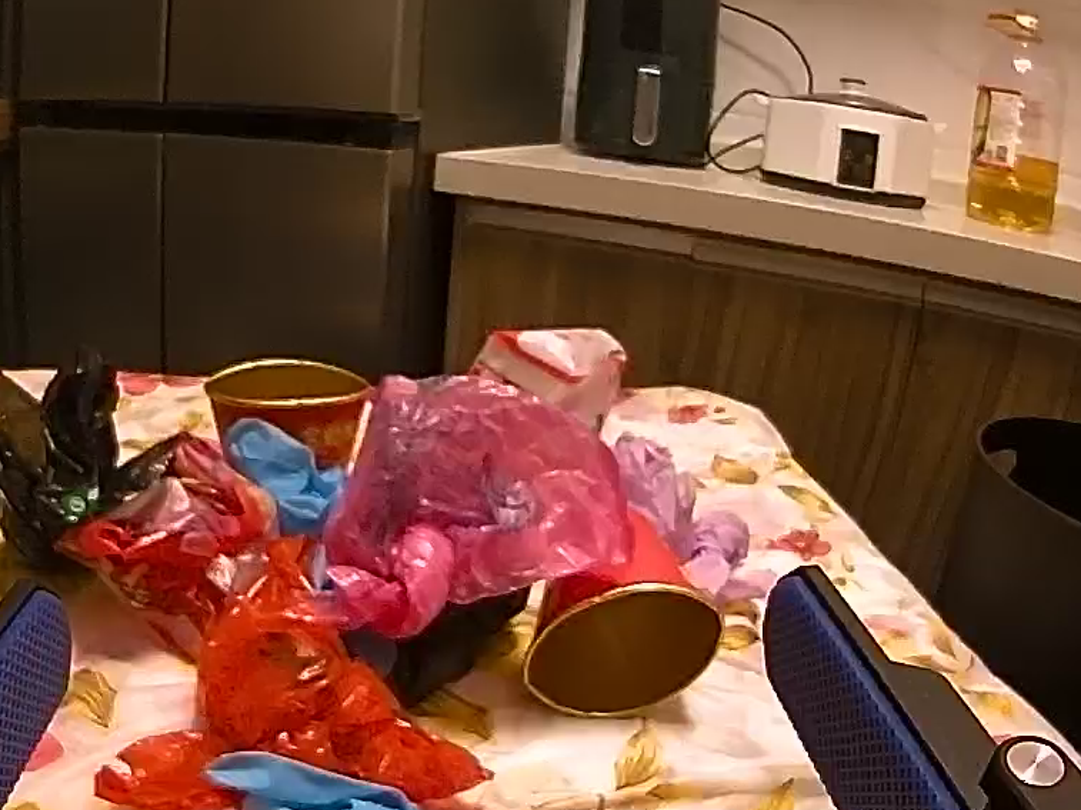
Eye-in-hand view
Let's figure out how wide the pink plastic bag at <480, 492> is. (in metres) 0.108 metres
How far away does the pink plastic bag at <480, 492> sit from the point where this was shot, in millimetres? 321 millimetres
